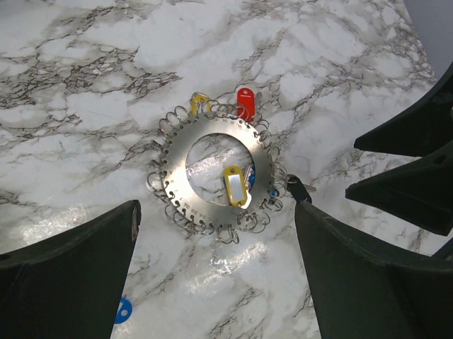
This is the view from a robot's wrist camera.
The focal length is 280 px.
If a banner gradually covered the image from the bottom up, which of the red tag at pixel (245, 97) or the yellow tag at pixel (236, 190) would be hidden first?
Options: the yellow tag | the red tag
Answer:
the yellow tag
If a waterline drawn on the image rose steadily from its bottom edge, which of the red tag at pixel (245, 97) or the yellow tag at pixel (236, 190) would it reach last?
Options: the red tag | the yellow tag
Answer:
the red tag
